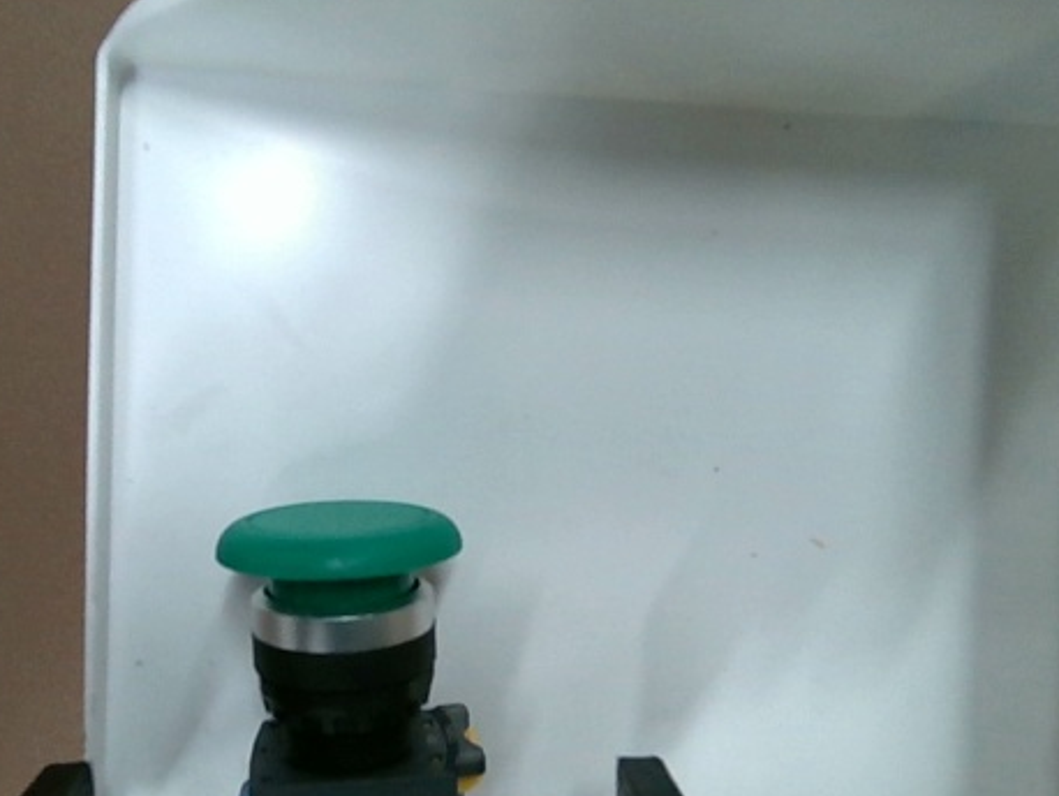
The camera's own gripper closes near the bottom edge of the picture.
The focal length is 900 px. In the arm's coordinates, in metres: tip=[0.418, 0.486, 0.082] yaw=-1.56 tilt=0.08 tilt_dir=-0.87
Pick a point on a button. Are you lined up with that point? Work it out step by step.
Button: pixel (343, 702)
Going straight down, the gripper lands at: (355, 776)
Offset right in the picture ≈ -0.002 m
Offset up in the picture ≈ 0.024 m
Picture right, in the arm's axes = (cos(yaw), sin(yaw)) = (cos(-1.56), sin(-1.56)) = (0.011, -1.000)
Picture up, in the arm's axes = (-sin(yaw), cos(yaw)) = (1.000, 0.011)
Move = offset right * picture right + offset up * picture up = -0.002 * (0.011, -1.000) + 0.024 * (1.000, 0.011) = (0.024, 0.002) m
New position = tip + move = (0.418, 0.486) + (0.024, 0.002) = (0.442, 0.488) m
Length of the move = sqrt(0.024^2 + 0.002^2) = 0.024 m
Lined up (within 0.02 m)? 0.024 >= 0.02, so no
